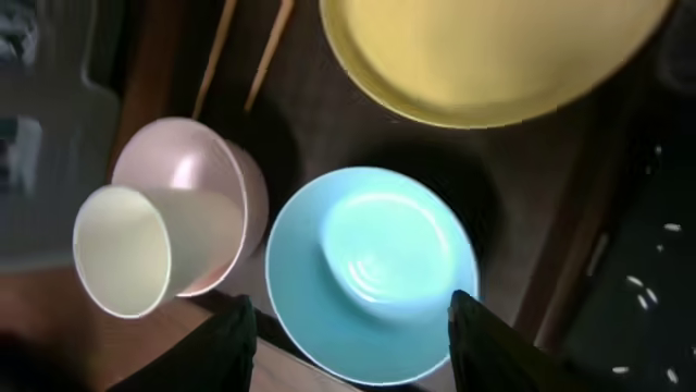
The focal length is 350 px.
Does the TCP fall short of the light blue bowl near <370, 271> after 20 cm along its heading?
no

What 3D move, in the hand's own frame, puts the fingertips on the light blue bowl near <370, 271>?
right by 1.6 cm / down by 7.4 cm / forward by 12.2 cm

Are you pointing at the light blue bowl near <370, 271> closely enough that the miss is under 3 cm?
no

